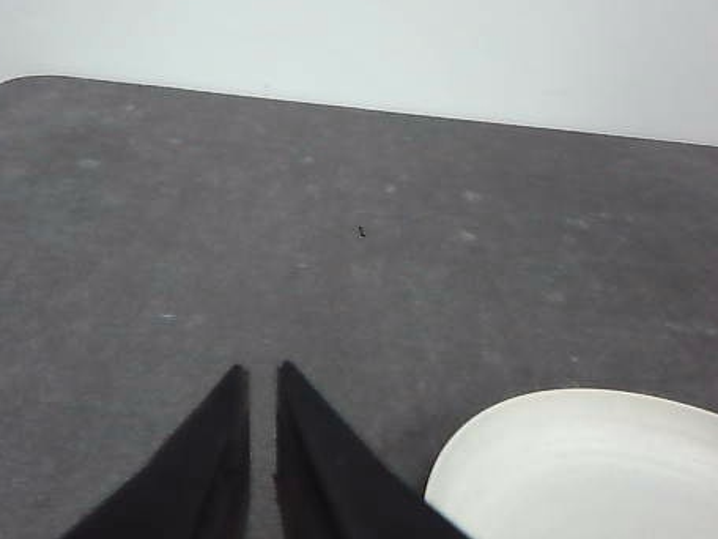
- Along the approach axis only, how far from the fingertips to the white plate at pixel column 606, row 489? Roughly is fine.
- 14 cm.
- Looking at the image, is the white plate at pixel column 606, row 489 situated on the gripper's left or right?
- Right.
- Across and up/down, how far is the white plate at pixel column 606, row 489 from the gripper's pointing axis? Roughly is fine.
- Right 15 cm, down 15 cm.
